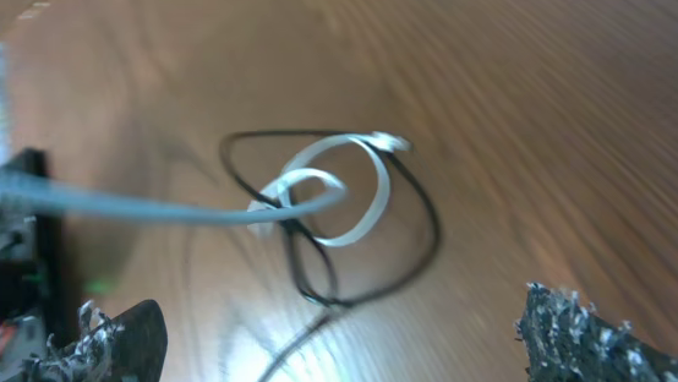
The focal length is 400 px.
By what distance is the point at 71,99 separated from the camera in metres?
0.542

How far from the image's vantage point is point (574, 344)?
0.074 meters

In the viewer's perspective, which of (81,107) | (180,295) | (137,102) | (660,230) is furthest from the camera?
(81,107)

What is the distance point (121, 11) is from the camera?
1.931ft

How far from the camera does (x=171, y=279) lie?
14.44 inches

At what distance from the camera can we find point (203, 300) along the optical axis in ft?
1.139

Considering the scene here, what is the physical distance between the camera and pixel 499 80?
332mm

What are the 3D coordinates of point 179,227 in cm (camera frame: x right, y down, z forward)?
(-15.7, 3.6, 38.8)

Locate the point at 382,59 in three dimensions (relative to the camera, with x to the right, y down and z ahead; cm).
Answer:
(4.2, -12.7, 38.4)

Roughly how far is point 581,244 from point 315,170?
213 millimetres

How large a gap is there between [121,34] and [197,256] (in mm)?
391

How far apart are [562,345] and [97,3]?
77.0cm

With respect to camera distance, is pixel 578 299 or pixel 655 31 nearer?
pixel 578 299

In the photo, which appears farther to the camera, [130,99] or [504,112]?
[130,99]

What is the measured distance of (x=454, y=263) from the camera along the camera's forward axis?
28.9 cm

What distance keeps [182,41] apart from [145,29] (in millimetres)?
87

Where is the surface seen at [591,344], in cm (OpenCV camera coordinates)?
(4.6, 2.8, 7.2)

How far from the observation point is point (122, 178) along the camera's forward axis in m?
0.444

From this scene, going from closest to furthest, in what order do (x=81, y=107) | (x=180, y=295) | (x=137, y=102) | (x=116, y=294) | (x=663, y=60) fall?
(x=663, y=60), (x=180, y=295), (x=116, y=294), (x=137, y=102), (x=81, y=107)

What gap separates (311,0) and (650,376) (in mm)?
467

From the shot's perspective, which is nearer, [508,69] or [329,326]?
[329,326]

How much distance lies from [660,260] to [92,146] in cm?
56.8

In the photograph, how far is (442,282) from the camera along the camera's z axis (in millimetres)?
287
